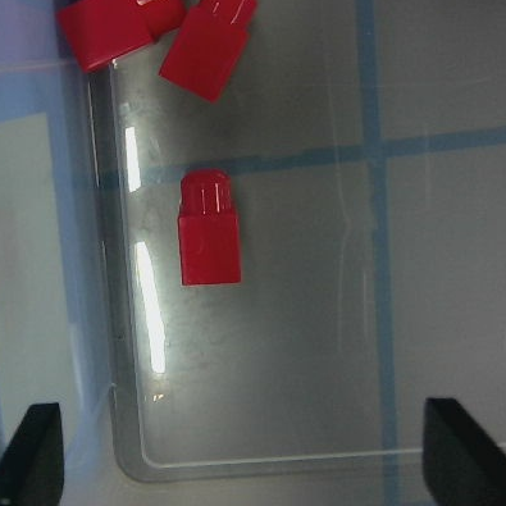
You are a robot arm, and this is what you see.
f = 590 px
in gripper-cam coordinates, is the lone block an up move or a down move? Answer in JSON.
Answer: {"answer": "up"}
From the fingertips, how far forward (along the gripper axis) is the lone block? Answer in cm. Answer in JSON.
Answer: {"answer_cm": 14.3}
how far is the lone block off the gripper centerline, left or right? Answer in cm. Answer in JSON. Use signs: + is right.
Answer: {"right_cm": -0.5}
